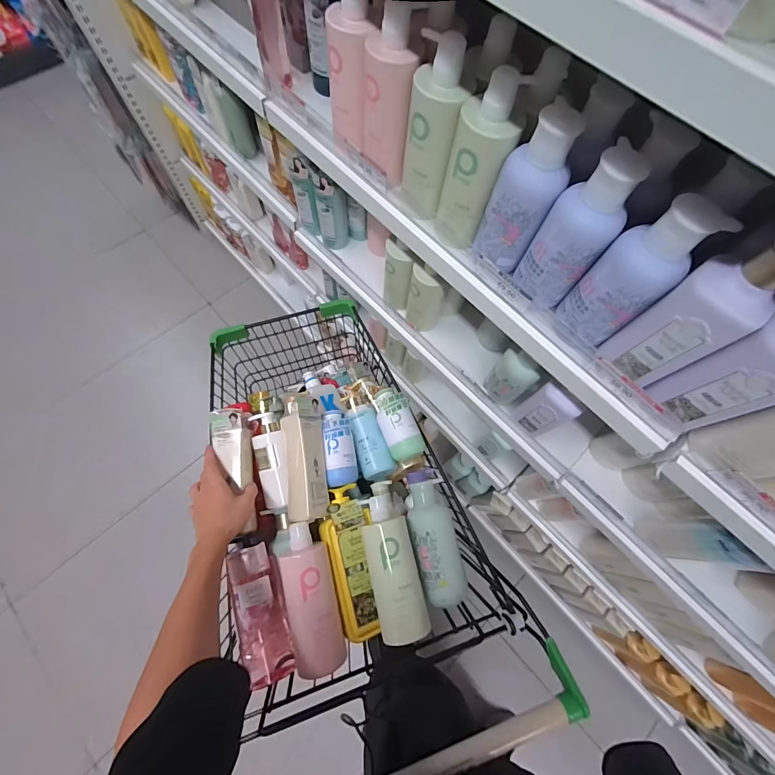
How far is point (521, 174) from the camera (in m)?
0.413
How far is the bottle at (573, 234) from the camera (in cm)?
42.8
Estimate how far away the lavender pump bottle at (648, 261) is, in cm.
40.6
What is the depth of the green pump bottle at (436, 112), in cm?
49.0
